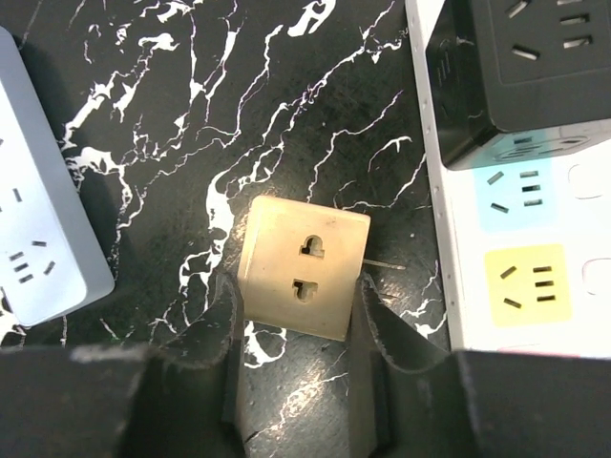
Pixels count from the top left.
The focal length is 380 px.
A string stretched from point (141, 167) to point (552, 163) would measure 20.8 cm.
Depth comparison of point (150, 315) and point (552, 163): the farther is point (150, 315).
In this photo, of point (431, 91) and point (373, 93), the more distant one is point (373, 93).
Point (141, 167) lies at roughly 21.3 cm from the camera.
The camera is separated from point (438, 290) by 19.5 cm.
